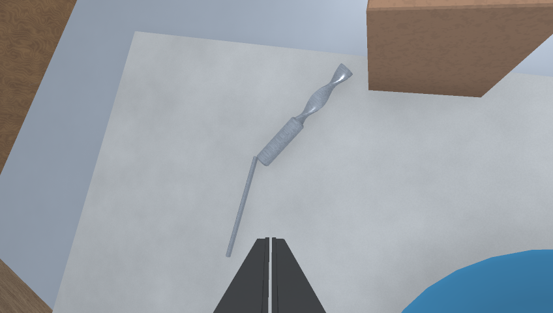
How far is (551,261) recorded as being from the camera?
150 millimetres

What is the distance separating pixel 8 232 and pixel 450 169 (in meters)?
0.446

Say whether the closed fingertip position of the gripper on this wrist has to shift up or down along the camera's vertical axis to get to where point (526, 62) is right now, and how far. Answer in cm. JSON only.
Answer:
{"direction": "up", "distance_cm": 9.7}

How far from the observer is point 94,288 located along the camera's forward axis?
271 mm

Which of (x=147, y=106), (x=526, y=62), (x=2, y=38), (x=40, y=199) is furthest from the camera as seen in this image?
(x=2, y=38)

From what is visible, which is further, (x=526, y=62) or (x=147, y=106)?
(x=147, y=106)

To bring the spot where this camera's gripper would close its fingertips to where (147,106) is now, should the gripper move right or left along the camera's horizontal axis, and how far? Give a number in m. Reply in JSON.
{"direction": "left", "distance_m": 0.123}

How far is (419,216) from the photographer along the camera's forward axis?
0.193 m

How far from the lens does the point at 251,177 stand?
0.232 metres

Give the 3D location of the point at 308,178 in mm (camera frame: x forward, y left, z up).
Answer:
(220, -25, -17)

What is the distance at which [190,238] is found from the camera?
0.246 metres

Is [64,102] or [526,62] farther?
[64,102]

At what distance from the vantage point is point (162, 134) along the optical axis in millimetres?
269

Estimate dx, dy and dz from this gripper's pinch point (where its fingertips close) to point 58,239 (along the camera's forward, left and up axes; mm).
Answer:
(183, 224, -51)

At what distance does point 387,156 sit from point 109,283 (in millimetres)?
270

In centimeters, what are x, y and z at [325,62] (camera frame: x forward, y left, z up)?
(22.7, -3.9, 7.5)

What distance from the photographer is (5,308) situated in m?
1.443

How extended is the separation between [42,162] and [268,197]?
0.272 meters

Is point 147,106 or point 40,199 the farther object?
point 40,199

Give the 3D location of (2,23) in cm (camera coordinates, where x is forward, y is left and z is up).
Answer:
(44.4, 42.6, 20.7)

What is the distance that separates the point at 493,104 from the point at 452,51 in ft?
0.246

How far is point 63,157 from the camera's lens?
309mm

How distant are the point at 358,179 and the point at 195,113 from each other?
6.06 inches

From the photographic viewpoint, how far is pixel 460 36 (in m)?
0.127

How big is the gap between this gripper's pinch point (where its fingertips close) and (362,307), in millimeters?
124

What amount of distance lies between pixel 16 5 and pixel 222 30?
422 mm

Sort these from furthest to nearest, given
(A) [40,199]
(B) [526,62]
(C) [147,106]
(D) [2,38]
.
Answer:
(D) [2,38] → (A) [40,199] → (C) [147,106] → (B) [526,62]
